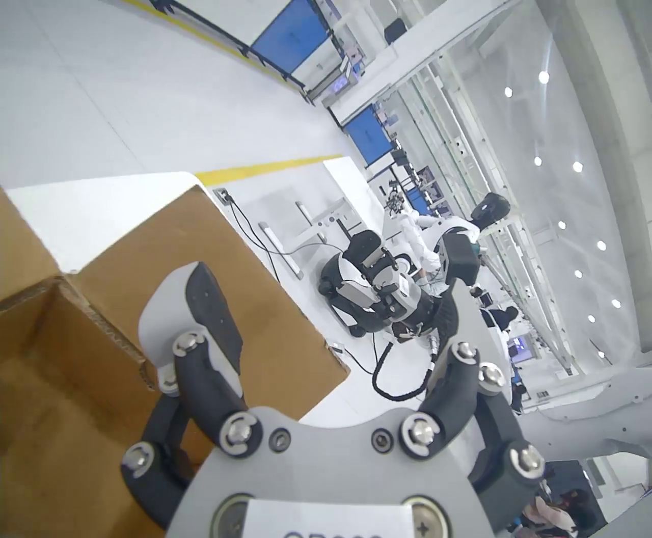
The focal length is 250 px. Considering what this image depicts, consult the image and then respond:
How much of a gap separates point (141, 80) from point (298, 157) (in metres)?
1.82

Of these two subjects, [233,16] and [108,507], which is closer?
[108,507]

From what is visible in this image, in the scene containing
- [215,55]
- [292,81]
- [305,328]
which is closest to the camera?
[305,328]

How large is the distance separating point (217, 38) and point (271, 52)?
944 mm

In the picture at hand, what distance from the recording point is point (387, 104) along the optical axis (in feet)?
18.44

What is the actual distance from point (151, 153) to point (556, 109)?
19.362 ft

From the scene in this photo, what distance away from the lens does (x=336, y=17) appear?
4.17m

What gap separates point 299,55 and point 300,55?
0.086 ft

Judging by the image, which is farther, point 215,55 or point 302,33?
point 302,33

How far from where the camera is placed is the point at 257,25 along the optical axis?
2.73m

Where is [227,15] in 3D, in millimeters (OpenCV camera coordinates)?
(-1116, -2690, 2377)

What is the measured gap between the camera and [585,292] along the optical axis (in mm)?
5005

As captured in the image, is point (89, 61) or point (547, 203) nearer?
point (89, 61)

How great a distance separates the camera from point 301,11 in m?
2.89

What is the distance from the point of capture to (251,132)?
2.29m

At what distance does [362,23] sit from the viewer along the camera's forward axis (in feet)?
14.44

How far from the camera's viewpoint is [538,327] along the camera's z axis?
5284 mm

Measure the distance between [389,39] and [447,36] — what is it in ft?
3.64

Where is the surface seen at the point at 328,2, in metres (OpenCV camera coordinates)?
(-0.070, -4.707, 3.977)

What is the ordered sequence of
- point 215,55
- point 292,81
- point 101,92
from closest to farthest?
point 101,92
point 215,55
point 292,81

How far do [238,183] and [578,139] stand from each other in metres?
5.51

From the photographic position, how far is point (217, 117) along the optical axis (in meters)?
1.91

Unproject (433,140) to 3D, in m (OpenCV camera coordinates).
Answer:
(2.380, -3.041, 5.639)
